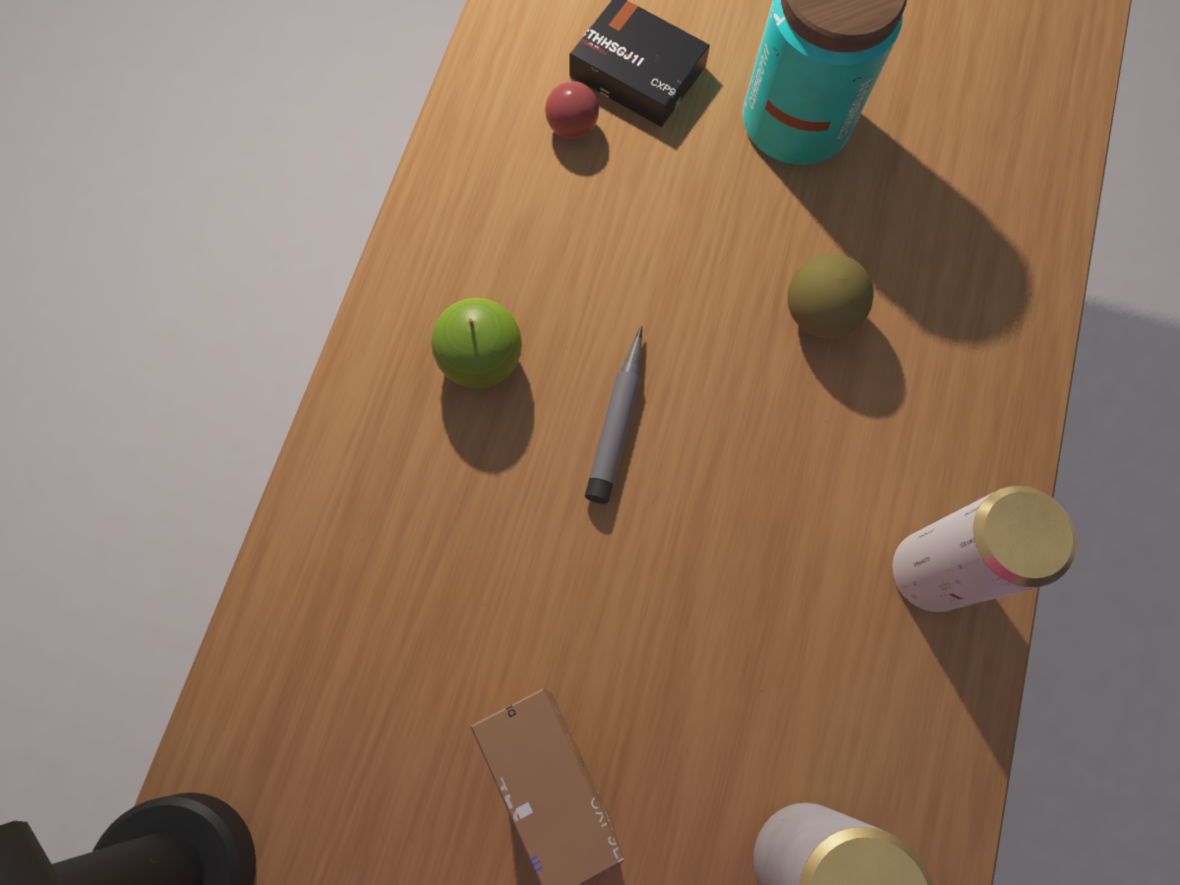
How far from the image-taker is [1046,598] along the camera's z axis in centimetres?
128.6

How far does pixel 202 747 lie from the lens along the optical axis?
1.818ft

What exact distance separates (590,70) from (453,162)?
0.403 ft

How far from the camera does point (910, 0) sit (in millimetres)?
719

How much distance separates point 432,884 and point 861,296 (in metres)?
0.45

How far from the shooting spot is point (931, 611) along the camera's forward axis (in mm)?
577

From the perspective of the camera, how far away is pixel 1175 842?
3.929 ft

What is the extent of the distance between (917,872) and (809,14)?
481 millimetres

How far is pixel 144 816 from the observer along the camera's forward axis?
51.0 cm

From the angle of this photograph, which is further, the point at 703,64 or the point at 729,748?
the point at 703,64

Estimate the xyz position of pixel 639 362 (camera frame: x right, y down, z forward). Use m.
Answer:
(0.034, -0.055, 0.618)

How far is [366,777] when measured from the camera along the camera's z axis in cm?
55.1

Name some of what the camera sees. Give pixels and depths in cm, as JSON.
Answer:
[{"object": "box", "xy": [549, 791], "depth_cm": 40.1}, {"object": "ball", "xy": [571, 109], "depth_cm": 64.4}]

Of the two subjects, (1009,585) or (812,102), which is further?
(812,102)

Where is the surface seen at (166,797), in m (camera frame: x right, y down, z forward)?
(-0.242, 0.204, 0.517)

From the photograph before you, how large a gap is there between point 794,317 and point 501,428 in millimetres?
213

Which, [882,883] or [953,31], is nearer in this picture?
[882,883]

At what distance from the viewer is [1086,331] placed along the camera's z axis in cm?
140.3
